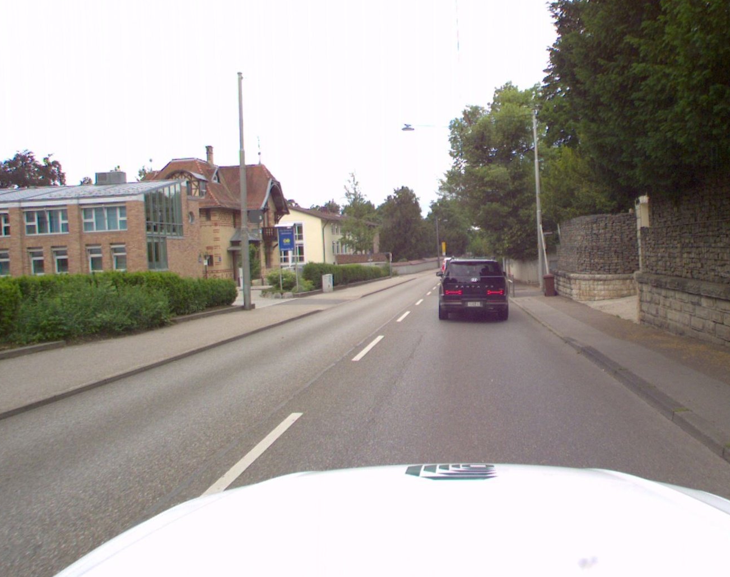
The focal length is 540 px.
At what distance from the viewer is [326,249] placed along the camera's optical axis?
78.0 meters

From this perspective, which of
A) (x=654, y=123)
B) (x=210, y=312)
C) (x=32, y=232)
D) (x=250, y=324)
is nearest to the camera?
(x=654, y=123)

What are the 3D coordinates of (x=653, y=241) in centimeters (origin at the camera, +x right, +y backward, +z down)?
(625, -1091, -100)

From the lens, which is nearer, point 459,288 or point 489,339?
point 489,339

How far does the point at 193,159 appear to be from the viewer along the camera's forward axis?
154 feet

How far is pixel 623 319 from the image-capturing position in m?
12.7

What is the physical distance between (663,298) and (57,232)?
115 ft

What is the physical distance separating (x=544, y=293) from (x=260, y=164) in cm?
3449

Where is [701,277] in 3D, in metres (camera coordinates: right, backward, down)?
(5.83, -8.64, -0.17)

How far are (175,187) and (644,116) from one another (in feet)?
118

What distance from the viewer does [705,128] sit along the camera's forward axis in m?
5.57

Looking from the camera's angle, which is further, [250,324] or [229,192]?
[229,192]

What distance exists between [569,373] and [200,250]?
123 ft

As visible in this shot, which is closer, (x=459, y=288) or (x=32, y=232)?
(x=459, y=288)

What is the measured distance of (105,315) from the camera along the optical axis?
1398cm

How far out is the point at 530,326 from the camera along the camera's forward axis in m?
12.8

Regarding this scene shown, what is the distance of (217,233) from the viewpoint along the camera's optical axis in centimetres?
4430

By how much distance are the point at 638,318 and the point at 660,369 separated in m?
5.65

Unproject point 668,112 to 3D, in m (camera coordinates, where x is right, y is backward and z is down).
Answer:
(3.67, -6.00, -2.10)

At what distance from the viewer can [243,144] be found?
2130 cm

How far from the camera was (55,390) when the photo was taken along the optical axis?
8151 millimetres

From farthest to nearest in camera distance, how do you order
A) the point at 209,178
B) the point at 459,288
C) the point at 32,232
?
the point at 209,178 → the point at 32,232 → the point at 459,288

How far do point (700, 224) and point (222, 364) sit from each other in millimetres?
8496
